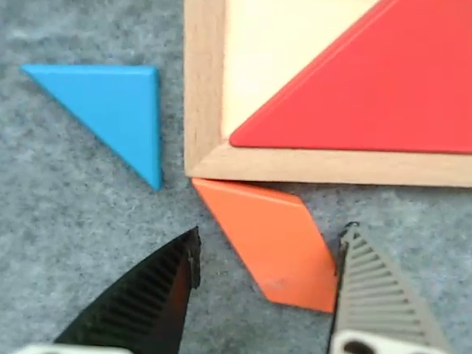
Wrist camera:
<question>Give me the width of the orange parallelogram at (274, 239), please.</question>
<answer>roughly 2.6 cm</answer>
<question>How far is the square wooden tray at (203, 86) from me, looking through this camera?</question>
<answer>roughly 9.6 cm</answer>
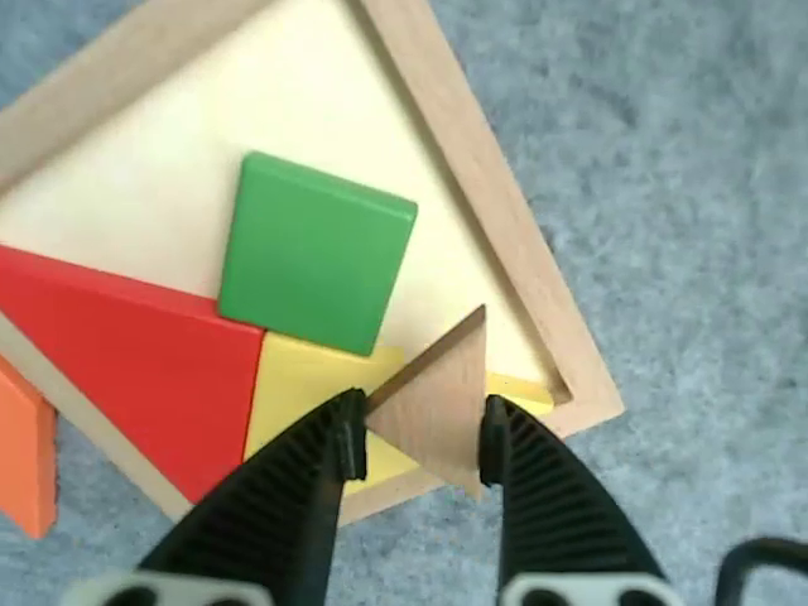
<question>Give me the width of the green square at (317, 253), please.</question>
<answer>roughly 3.5 cm</answer>
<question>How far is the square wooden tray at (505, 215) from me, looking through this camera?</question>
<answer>roughly 11.3 cm</answer>
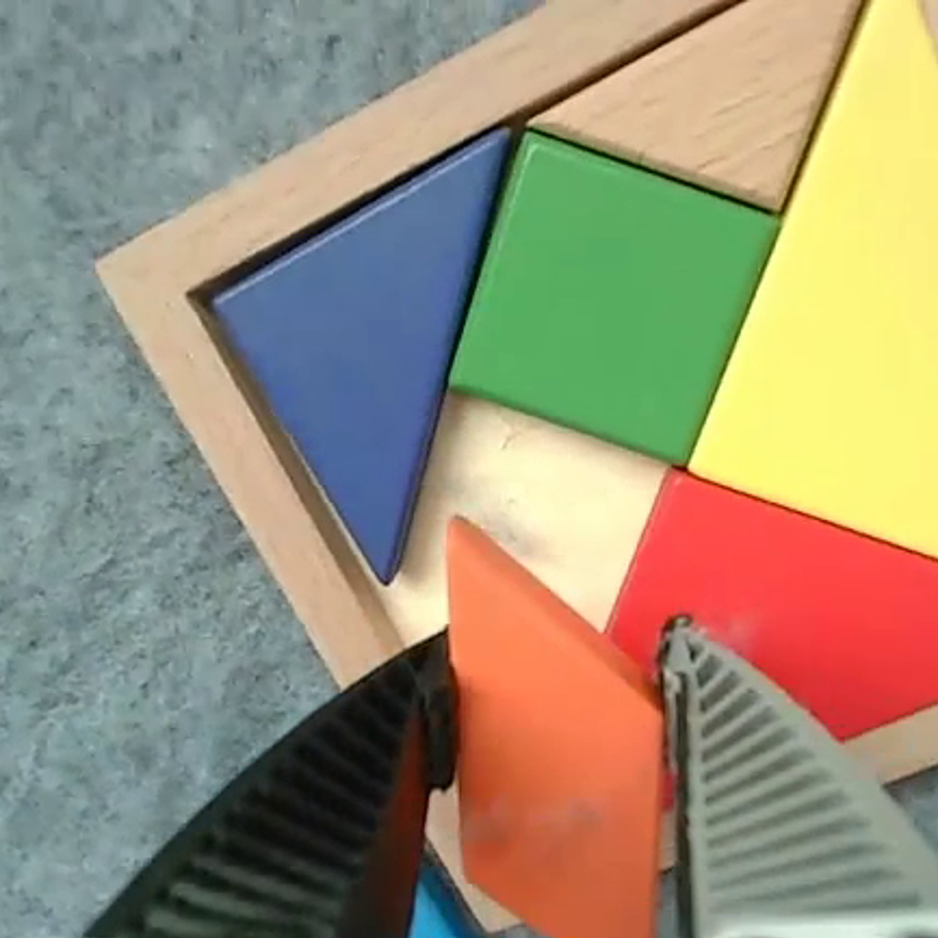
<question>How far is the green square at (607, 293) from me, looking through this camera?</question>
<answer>roughly 13.2 cm</answer>
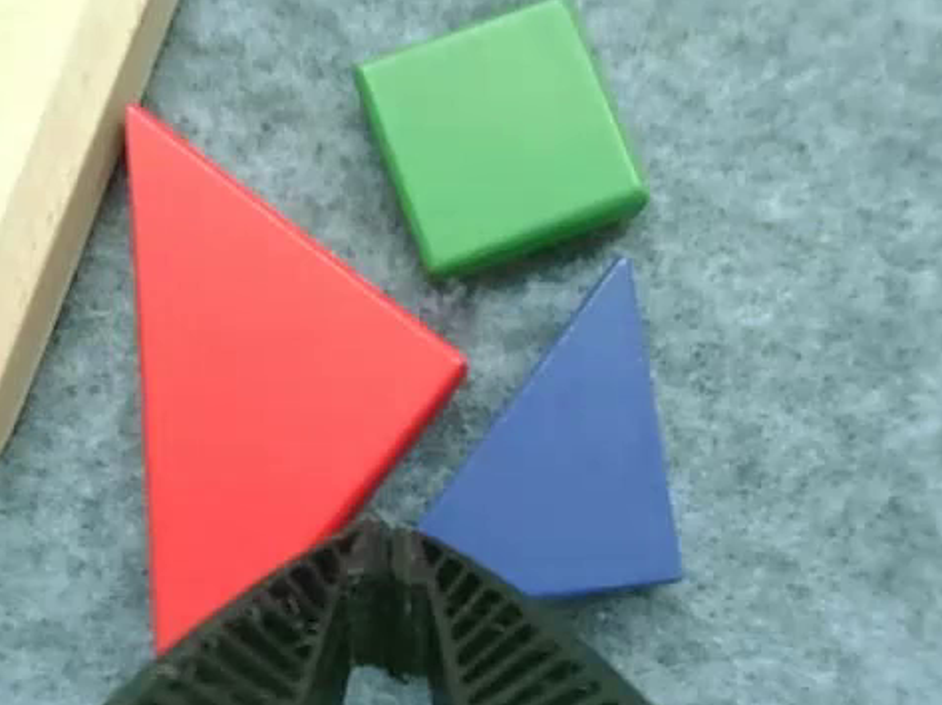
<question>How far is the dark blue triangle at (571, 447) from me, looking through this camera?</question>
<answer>roughly 12.6 cm</answer>
